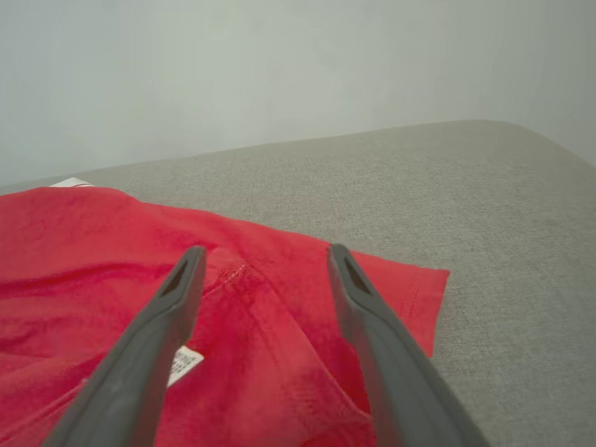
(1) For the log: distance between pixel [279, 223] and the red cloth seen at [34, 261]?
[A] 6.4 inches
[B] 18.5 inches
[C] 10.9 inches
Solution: [A]
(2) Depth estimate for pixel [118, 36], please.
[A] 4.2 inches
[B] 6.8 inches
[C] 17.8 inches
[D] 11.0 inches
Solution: [C]
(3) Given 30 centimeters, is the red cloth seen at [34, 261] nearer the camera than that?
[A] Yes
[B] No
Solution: [A]
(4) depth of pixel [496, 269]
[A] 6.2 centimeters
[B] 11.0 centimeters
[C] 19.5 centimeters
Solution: [C]
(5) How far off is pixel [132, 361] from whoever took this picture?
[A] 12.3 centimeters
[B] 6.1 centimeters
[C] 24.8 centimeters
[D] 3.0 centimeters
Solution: [B]
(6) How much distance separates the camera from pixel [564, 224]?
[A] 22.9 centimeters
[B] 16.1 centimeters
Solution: [A]
